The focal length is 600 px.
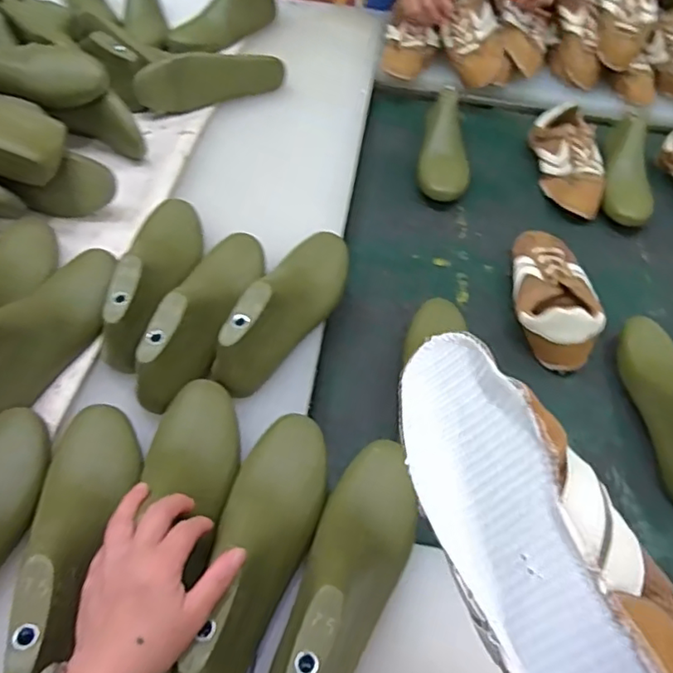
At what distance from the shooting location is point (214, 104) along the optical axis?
95.3 centimetres

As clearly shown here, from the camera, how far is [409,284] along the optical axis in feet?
2.675

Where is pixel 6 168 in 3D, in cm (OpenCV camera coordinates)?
(-37.5, -19.1, 68.2)

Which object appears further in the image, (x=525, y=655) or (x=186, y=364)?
(x=186, y=364)

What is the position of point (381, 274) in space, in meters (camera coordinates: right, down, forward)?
(0.062, -0.084, 0.819)

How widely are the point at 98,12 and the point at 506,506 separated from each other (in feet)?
3.699

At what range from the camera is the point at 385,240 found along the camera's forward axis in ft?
2.804

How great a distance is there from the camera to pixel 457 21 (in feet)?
3.480

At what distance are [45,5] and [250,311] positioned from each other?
0.733m

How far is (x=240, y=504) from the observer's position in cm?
50.0

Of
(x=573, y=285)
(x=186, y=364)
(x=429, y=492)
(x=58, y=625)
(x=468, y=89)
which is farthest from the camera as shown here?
(x=468, y=89)

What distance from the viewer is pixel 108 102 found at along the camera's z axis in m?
0.812

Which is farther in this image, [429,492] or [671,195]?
[671,195]

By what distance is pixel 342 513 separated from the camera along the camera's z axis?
1.675ft

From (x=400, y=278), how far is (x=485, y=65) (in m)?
0.484

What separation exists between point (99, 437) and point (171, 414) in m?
0.066

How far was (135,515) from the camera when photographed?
0.446 metres

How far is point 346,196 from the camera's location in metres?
0.892

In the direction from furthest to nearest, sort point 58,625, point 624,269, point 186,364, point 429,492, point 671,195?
point 671,195 → point 624,269 → point 186,364 → point 58,625 → point 429,492

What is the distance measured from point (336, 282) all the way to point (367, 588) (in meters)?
0.355

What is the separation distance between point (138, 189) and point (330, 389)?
1.273ft

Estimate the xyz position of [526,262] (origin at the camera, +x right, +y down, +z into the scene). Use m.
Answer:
(0.253, -0.099, 0.797)
